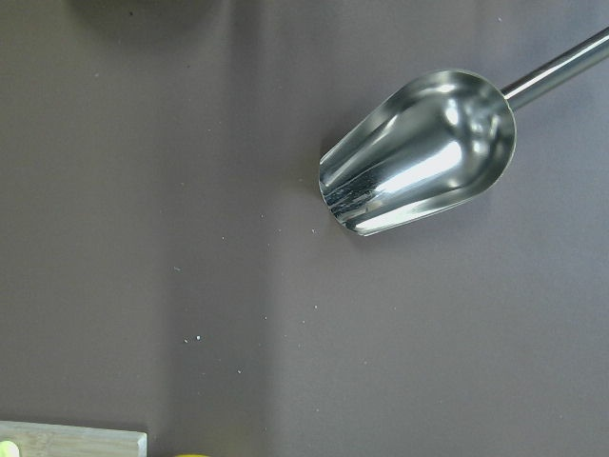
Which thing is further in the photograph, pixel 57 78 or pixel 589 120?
pixel 57 78

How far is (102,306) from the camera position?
0.37 metres

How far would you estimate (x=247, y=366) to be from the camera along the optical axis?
369 mm

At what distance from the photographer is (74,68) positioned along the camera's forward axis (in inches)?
14.50

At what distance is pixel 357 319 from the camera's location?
363 mm

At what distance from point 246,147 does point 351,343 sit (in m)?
0.18

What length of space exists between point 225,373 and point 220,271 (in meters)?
0.09

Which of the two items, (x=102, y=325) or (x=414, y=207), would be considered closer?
(x=414, y=207)

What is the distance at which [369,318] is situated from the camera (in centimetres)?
36.2

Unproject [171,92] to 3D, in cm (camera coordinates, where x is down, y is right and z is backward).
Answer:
(-11.1, -11.1, -36.5)

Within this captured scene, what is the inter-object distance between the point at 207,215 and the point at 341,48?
0.573 ft

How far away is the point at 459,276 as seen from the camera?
0.36 m

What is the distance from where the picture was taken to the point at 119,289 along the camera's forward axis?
0.37m

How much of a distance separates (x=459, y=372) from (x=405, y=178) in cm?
16.5

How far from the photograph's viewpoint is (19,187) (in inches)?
14.74

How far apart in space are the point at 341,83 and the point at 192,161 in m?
0.14

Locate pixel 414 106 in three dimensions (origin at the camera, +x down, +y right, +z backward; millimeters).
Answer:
(-91, 82, -331)

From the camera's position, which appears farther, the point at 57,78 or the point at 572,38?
the point at 57,78

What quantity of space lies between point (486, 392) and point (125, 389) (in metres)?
0.30

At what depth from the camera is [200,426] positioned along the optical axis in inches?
14.70

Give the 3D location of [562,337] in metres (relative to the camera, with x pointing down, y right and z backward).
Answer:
(0.089, 0.208, -0.355)
